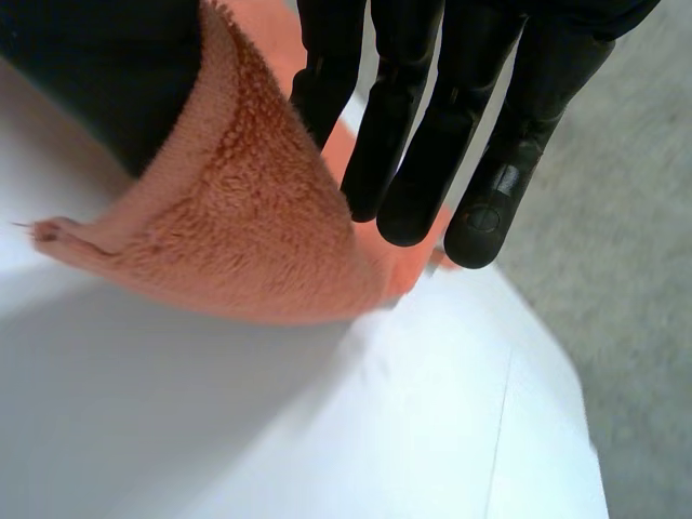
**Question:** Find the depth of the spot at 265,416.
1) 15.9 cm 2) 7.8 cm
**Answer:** 1

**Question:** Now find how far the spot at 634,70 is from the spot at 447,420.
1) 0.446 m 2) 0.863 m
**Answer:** 1

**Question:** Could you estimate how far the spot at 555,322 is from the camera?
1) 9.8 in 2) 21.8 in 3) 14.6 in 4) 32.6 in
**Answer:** 2

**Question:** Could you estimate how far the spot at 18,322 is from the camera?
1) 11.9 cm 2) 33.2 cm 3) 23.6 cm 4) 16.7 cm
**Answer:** 1

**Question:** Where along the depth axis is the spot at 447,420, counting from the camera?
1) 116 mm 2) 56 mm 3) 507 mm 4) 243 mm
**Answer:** 4

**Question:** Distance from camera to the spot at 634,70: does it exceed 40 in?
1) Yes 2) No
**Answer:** 2

